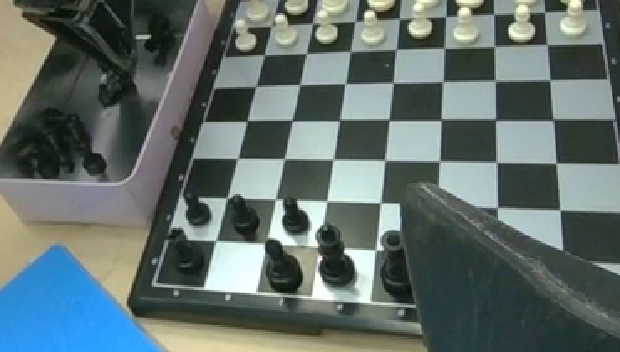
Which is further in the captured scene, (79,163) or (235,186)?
(79,163)

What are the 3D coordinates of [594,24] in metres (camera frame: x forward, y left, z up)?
(0.495, -0.180, 0.098)

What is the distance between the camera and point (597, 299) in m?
0.09

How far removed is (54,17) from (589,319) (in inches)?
17.74

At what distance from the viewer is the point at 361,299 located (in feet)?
1.32

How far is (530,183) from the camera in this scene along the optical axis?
0.43 meters

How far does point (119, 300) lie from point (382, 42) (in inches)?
9.85

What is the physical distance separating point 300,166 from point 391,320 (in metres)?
0.12

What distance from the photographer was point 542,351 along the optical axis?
9.8 centimetres

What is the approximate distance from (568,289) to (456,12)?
450mm

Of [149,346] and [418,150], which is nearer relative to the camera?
[149,346]

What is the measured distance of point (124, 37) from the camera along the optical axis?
519 mm

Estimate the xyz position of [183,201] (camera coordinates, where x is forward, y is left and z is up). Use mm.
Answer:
(463, 82, -17)

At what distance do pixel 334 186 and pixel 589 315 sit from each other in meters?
0.36

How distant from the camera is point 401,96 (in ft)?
1.59

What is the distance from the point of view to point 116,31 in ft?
1.67

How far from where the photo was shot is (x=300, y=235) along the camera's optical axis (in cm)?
43.3

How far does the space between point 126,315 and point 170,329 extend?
2.7 cm

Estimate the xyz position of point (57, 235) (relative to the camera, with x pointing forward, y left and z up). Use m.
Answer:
(0.484, 0.173, -0.041)

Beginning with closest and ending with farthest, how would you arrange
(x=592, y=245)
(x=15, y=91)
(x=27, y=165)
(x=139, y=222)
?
(x=592, y=245) < (x=139, y=222) < (x=27, y=165) < (x=15, y=91)

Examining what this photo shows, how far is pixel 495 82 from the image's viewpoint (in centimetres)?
47.8

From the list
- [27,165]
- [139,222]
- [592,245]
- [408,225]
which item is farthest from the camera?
[27,165]

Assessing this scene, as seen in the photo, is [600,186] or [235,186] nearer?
[600,186]
